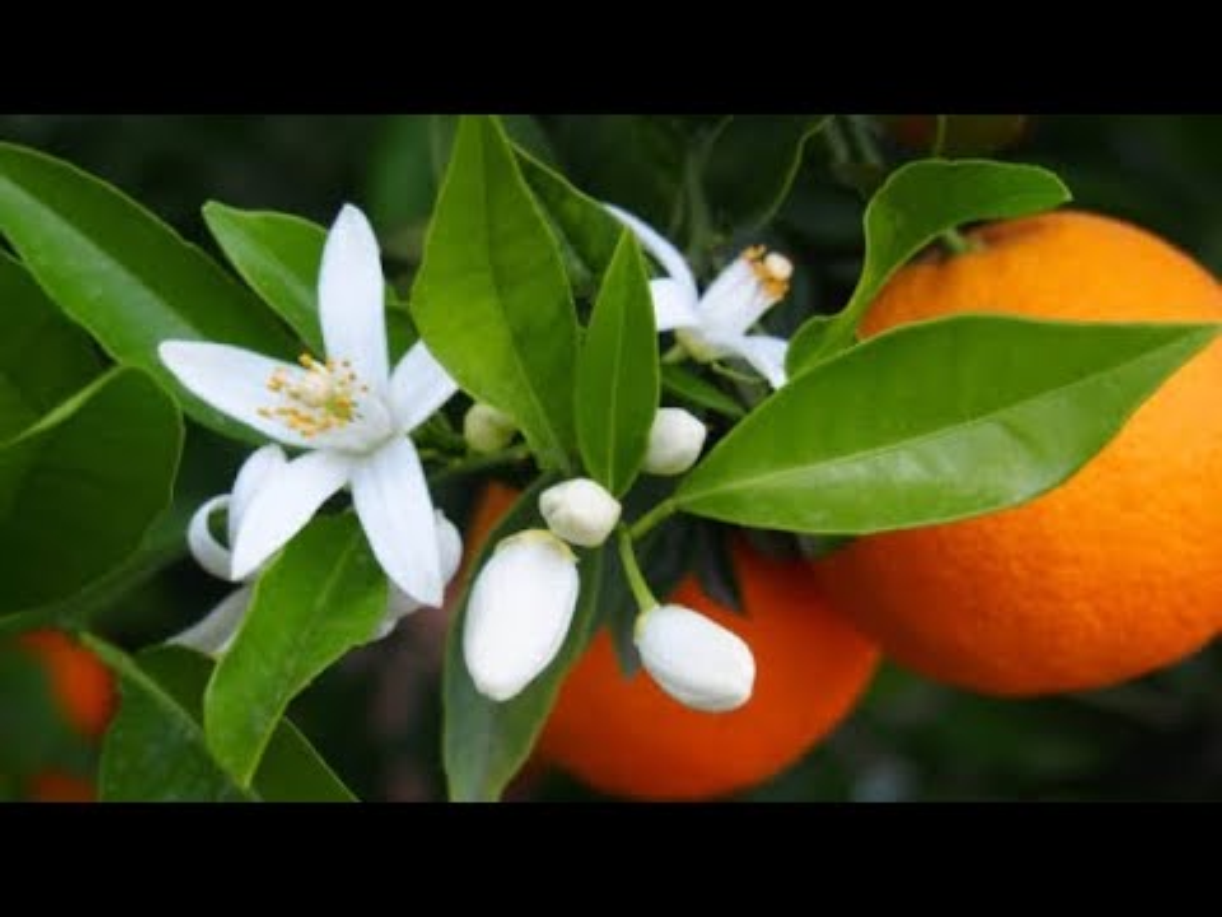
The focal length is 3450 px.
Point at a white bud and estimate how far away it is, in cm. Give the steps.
Location: (520, 612)
Edge pixels: (490, 696), (548, 533)
Size in pixels = √((548 - 490)² + (696 - 533)²) = 173 px
Actual size ≈ 1.7 cm
Depth = focal length × actual size / size in pixels = 3450 × 1.7 / 173 = 33.9 cm
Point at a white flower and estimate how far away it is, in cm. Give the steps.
Location: (334, 421)
Edge pixels: (339, 212), (416, 599)
Size in pixels = √((416 - 339)² + (599 - 212)²) = 395 px
Actual size ≈ 4.0 cm
Depth = focal length × actual size / size in pixels = 3450 × 4.0 / 395 = 34.9 cm
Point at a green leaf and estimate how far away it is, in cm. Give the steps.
Location: (500, 294)
Edge pixels: (462, 120), (546, 464)
Size in pixels = √((546 - 462)² + (464 - 120)²) = 354 px
Actual size ≈ 3.4 cm
Depth = focal length × actual size / size in pixels = 3450 × 3.4 / 354 = 33.1 cm
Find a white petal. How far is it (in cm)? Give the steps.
Location: (355, 299)
Edge pixels: (344, 205), (365, 383)
Size in pixels = √((365 - 344)² + (383 - 205)²) = 179 px
Actual size ≈ 1.8 cm
Depth = focal length × actual size / size in pixels = 3450 × 1.8 / 179 = 34.7 cm
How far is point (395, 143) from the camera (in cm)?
50.8
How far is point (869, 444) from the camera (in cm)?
33.3
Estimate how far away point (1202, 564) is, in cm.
37.7
